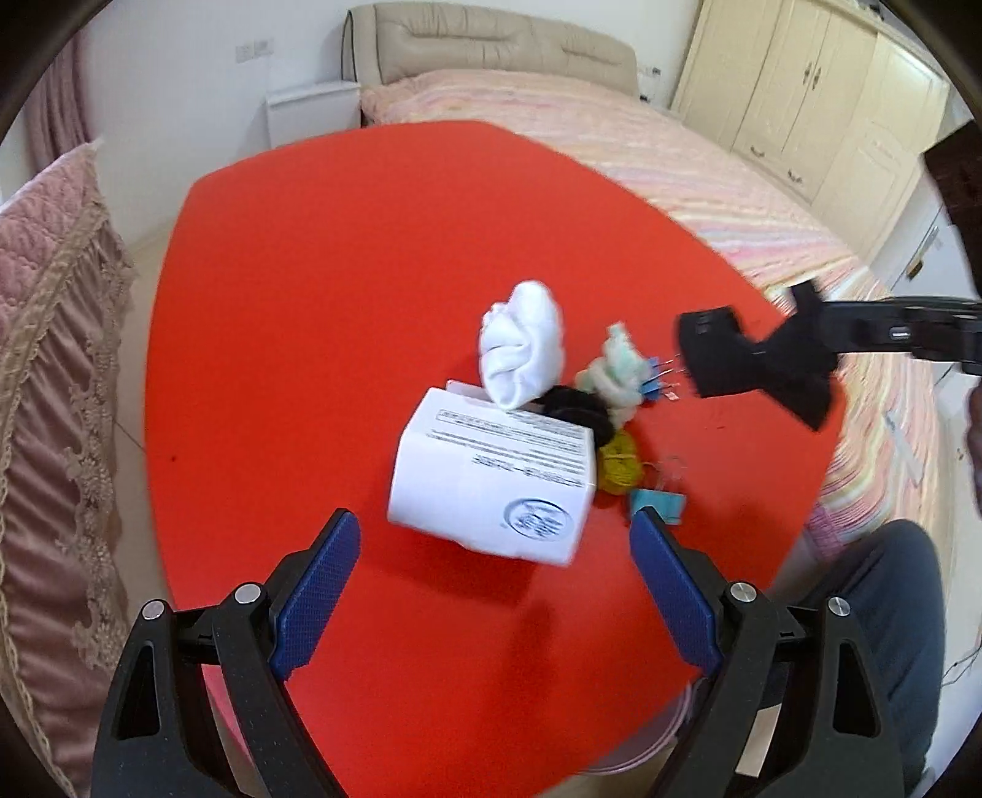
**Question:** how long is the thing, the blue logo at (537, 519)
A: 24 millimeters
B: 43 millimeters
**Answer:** A

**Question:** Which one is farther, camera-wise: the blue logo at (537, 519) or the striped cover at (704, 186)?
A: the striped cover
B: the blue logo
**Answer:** A

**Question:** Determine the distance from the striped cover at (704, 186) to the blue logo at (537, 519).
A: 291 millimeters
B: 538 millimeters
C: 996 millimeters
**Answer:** C

